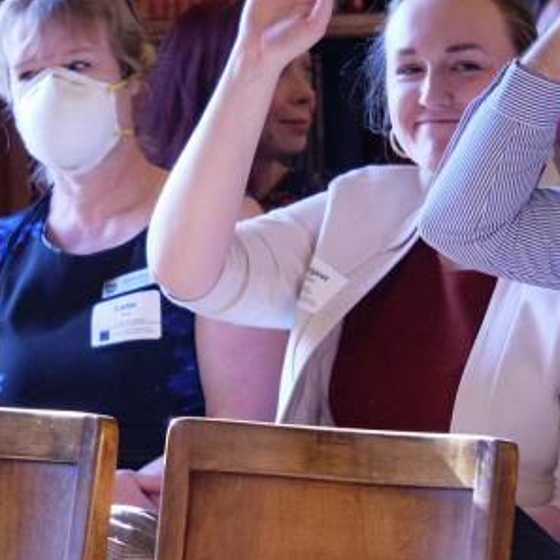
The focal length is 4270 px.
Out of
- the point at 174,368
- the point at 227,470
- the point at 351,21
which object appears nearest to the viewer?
the point at 227,470

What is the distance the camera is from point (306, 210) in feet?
19.9

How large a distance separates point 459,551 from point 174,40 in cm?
288

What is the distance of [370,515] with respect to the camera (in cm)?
510

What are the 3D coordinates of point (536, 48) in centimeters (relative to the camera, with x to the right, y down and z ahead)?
(29, -26, 485)

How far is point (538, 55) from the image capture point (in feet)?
15.9

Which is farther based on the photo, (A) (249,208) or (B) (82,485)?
(A) (249,208)

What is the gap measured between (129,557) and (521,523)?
2.54ft

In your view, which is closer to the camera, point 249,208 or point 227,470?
point 227,470

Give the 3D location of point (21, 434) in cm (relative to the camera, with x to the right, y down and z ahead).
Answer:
(-33, 20, 541)

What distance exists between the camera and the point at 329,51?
922 centimetres

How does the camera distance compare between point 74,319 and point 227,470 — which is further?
point 74,319

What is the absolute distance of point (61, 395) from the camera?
6.55 m

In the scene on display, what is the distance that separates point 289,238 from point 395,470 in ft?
3.28

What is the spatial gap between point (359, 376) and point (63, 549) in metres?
0.66

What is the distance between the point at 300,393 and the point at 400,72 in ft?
1.61

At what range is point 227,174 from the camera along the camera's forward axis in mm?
5685

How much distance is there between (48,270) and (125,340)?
0.28 meters

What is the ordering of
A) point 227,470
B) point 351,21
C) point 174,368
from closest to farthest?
point 227,470 < point 174,368 < point 351,21

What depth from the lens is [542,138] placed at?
4821 millimetres

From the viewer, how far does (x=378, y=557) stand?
5.09 meters

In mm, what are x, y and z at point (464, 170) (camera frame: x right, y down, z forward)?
(211, -125, 4883)

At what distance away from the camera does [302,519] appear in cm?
516
